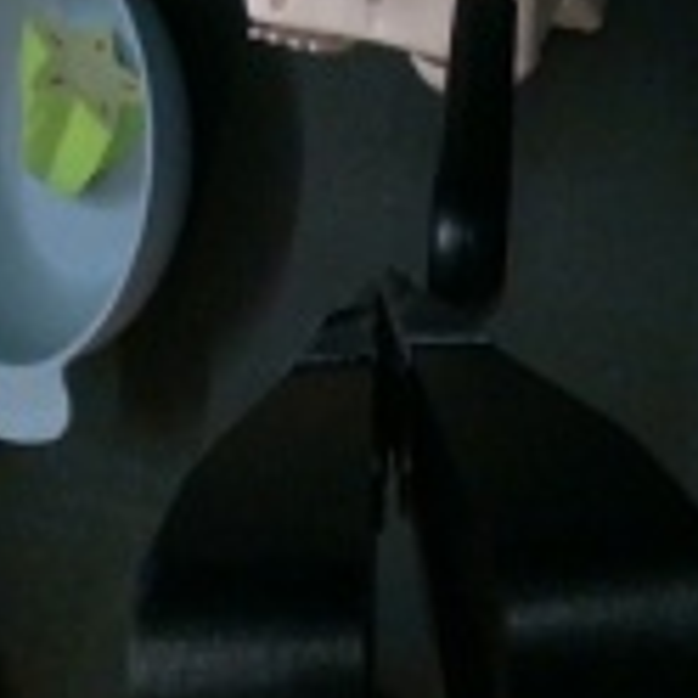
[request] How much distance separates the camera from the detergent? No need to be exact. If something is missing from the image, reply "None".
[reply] None
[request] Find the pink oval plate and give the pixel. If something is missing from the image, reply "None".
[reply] None
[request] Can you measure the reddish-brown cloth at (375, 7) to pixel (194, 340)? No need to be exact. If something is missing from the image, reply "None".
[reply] None
[request] Compute the depth of pixel (430, 396) in camera coordinates. No need to be exact.
[reply] 0.10 m.
